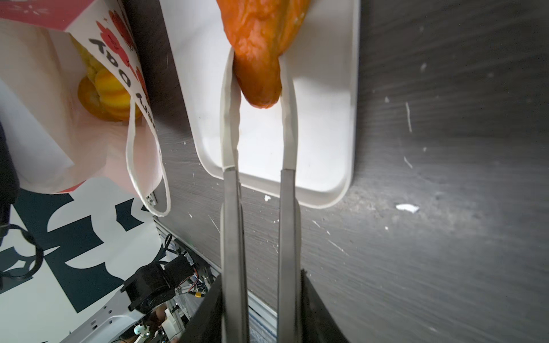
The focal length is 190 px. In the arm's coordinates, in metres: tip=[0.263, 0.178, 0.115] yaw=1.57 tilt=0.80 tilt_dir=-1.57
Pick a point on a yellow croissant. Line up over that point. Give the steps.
Yellow croissant: pixel (103, 91)
Where the gripper would land: (348, 197)
Error right in the image ~ -0.365 m
Error up in the image ~ 0.058 m
Image right, in the arm's axes = (cos(yaw), sin(yaw)) = (cos(1.57), sin(1.57)) = (0.001, 1.000)
Image up, in the arm's axes = (-sin(yaw), cos(yaw)) = (-1.000, 0.001)
Move = error right * image right + error up * image up = -0.365 * (0.001, 1.000) + 0.058 * (-1.000, 0.001) = (-0.058, -0.365) m
Goal = tip + move = (0.263, 0.178) + (-0.058, -0.365) = (0.205, -0.187) m
Distance to move = sqrt((-0.058)**2 + (-0.365)**2) = 0.370 m
Lined up before moving (within 0.02 m)? 0.370 >= 0.02, so no
